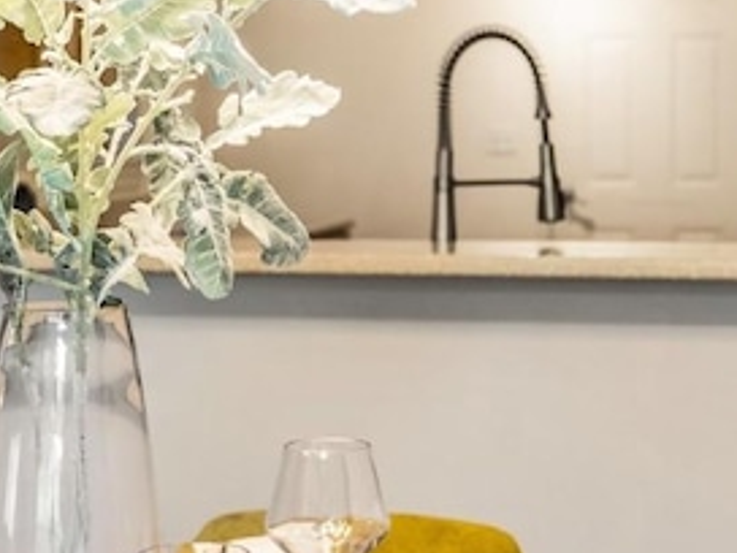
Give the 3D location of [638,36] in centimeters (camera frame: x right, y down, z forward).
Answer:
(94, -83, 726)

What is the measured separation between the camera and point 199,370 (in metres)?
3.35

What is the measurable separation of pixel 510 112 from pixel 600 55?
0.38 meters

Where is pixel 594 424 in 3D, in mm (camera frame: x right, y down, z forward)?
(352, 230, 3217)

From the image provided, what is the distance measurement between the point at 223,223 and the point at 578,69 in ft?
20.0

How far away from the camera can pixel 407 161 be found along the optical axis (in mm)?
7483

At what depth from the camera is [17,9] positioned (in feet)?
4.29

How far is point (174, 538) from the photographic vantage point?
339 cm

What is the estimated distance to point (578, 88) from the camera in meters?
7.31

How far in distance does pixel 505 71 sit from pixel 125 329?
614cm

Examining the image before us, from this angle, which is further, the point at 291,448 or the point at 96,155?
the point at 291,448

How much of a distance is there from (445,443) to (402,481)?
95mm

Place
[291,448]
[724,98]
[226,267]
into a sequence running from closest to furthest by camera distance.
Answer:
[226,267] → [291,448] → [724,98]

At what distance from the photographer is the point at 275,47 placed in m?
7.59

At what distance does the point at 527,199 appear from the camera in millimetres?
7411

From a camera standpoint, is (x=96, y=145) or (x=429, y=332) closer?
(x=96, y=145)

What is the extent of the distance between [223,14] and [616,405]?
1.99 metres

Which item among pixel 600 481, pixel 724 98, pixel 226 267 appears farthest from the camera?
pixel 724 98

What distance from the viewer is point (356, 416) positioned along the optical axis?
3.29m

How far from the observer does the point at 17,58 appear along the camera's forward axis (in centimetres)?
472

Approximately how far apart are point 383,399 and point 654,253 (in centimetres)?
48

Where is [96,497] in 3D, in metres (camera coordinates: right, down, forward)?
(-0.18, 0.14, 1.34)
